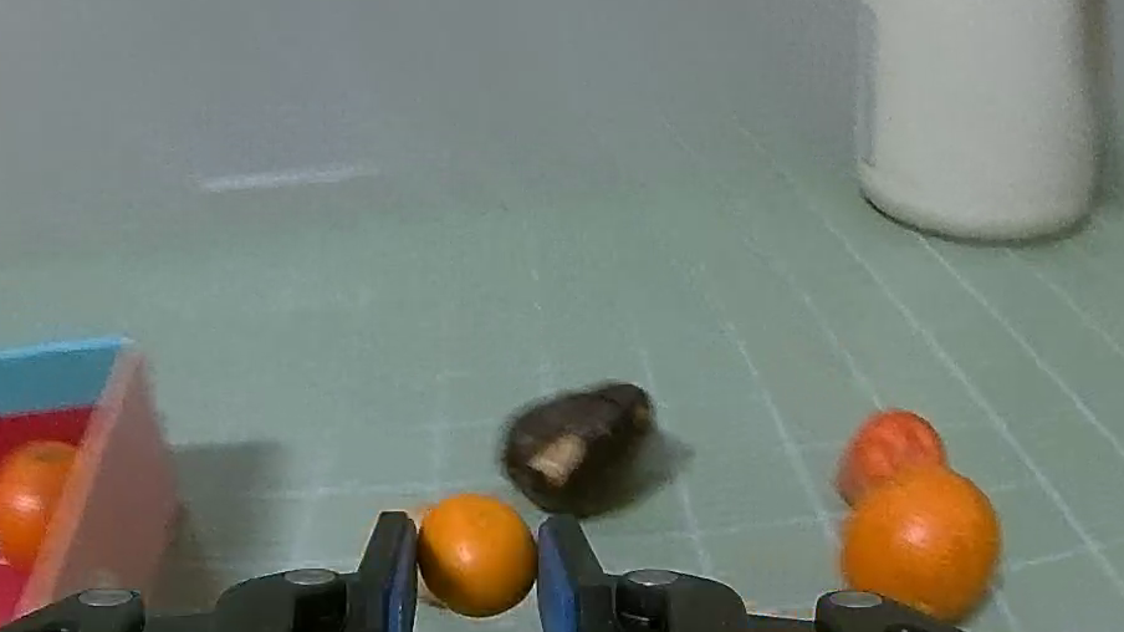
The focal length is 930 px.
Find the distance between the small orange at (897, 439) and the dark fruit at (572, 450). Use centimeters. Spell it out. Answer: Nine centimetres
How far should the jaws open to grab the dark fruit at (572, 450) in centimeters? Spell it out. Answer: Four centimetres
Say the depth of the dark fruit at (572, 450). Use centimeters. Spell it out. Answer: Twenty-five centimetres
